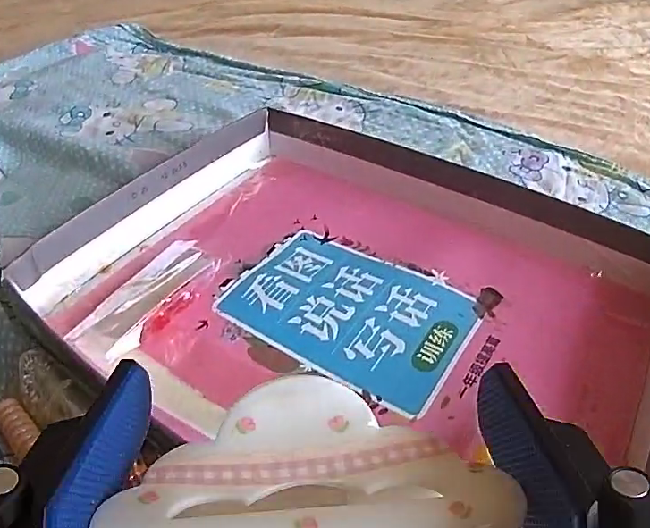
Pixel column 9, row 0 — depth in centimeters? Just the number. 92.0
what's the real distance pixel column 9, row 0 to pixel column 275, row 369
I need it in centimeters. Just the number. 110.2
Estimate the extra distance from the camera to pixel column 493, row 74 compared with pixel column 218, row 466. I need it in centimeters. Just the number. 43.9
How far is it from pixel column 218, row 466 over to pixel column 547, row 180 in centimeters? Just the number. 35.2
